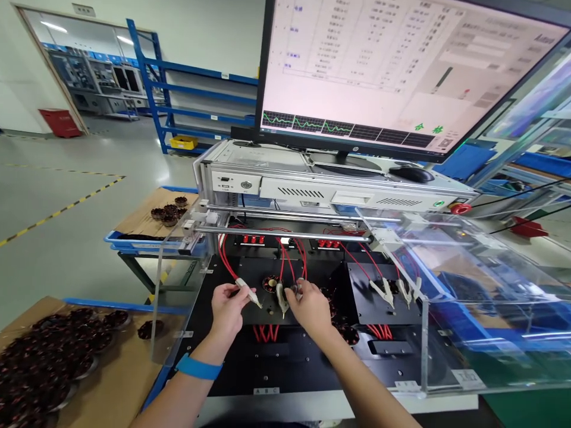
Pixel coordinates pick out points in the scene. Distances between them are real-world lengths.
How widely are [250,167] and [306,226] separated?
561 millimetres

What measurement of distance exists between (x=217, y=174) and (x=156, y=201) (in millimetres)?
749

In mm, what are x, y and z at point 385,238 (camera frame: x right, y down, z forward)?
(197, 64, 377)

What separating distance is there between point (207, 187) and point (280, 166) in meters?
0.176

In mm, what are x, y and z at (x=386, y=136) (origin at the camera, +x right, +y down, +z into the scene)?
(239, -245, 462)

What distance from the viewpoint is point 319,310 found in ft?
1.091

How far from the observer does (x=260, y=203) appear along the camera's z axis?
1.014m

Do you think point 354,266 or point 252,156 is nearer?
point 252,156

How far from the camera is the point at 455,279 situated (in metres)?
0.623

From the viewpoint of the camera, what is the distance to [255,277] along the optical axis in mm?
466

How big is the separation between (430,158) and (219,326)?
0.702 meters

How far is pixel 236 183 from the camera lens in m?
0.413

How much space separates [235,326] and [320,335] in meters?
0.150

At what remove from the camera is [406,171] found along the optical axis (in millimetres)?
496

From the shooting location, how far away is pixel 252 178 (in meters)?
0.403

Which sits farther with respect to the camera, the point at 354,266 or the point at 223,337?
the point at 354,266

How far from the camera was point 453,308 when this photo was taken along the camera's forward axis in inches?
20.47

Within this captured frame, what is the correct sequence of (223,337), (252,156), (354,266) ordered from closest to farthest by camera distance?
(223,337) → (252,156) → (354,266)

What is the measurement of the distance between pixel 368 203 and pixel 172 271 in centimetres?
141.3

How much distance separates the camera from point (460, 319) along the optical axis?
50.8cm

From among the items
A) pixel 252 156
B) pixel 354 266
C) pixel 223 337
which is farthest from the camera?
pixel 354 266

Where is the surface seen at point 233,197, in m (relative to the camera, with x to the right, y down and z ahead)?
(-0.217, -0.088, 0.767)
